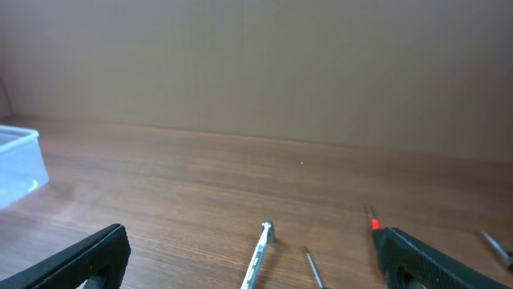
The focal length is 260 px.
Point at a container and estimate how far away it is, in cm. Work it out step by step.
Pixel: (24, 176)
Opposite edges: (24, 128), (24, 196)
Size in the image = 196 - 128 = 68 px
True size ≈ 11.6 cm
Distance = focal length · true size / size in the image = 260 · 11.6 / 68 = 44.4 cm
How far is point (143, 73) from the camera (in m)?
0.677
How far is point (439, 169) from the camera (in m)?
0.512
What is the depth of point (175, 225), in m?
0.377
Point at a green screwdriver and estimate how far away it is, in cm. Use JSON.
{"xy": [307, 252], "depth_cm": 33.1}
